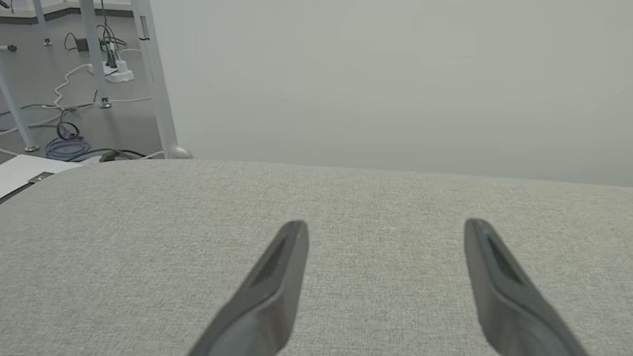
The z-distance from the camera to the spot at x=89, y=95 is 1658 mm.
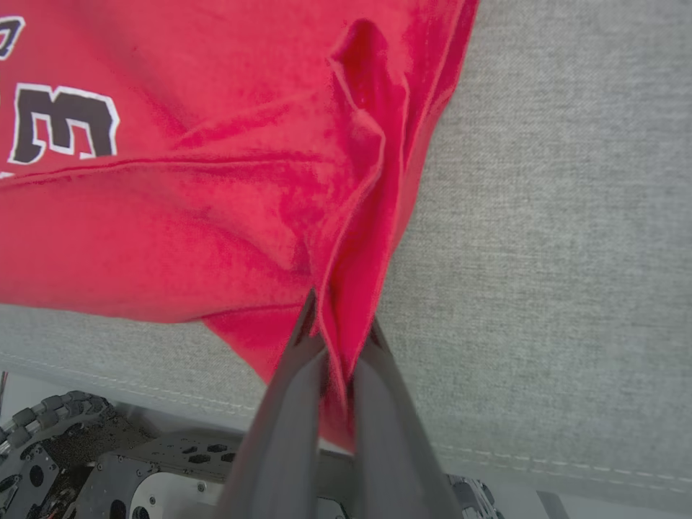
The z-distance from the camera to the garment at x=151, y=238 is 134 mm.
